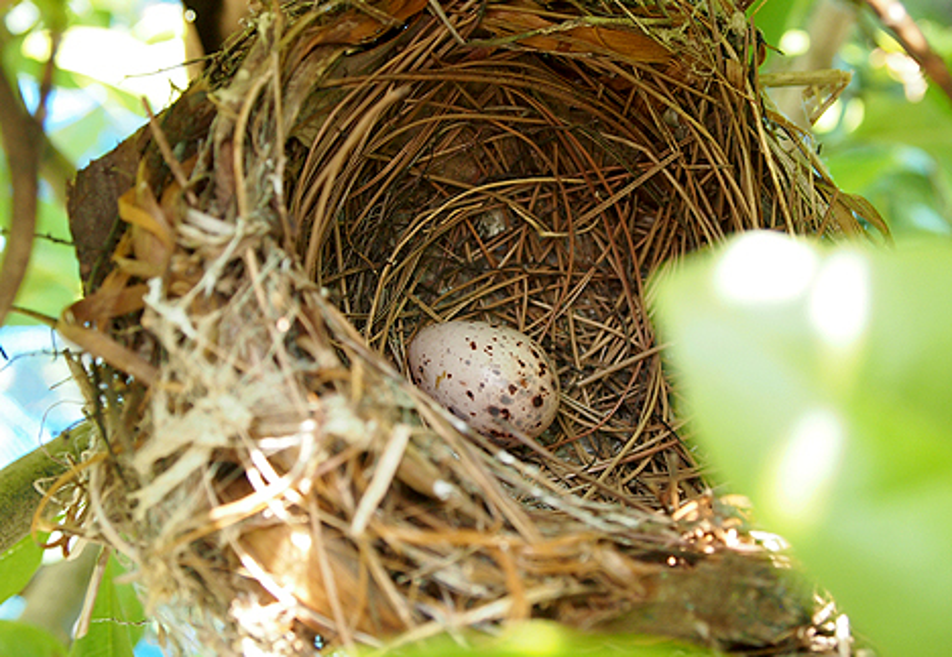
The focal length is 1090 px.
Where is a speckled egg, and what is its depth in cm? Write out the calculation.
Pixel: (487, 377)
Opposite edges: (411, 342), (556, 411)
Apparent size = sqrt((556 - 411)**2 + (411 - 342)**2) = 161 px
True size ~ 2.5 cm
Distance = focal length * true size / apparent size = 1090 * 2.5 / 161 = 16.9 cm
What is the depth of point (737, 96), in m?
0.157
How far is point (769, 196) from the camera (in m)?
0.162
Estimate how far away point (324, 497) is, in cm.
11.5
